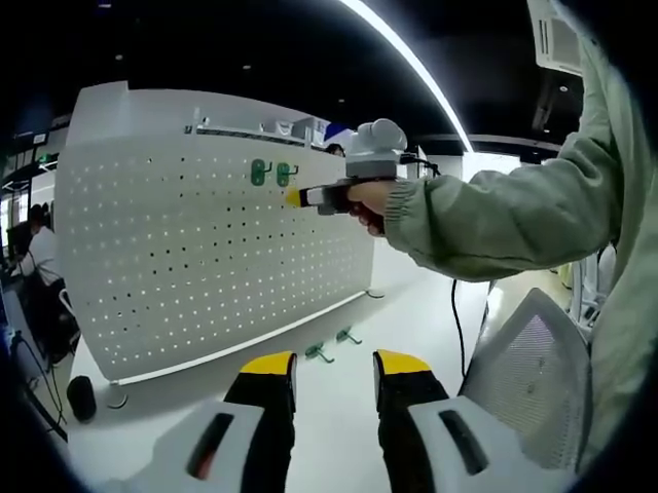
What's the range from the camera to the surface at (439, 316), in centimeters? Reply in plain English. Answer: Estimated at 49.1 centimeters.
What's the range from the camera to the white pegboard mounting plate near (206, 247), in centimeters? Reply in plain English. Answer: Estimated at 28.7 centimeters.
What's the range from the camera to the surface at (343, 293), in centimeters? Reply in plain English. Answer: Estimated at 56.6 centimeters.
